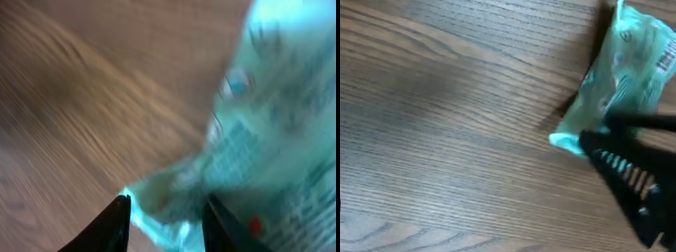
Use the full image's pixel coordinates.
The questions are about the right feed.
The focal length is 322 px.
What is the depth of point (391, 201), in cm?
25.7
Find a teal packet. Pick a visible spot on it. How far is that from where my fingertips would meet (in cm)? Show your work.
Where the fingertips would meet: pixel (498, 192), depth ≈ 9.5 cm
Teal packet: pixel (623, 68), depth ≈ 24.5 cm
Ahead = object depth - fingertip depth = 24.5 - 9.5 = 15.0 cm
Right of the fingertips ≈ 9.5 cm
Down from the fingertips ≈ -4.2 cm
Straight-line distance = sqrt(ahead^2 + right^2 + down^2) = sqrt(15.0^2 + 9.5^2 + (-4.2)^2) = 18.2 cm
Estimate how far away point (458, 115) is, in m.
0.254
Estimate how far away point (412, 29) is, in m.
0.232
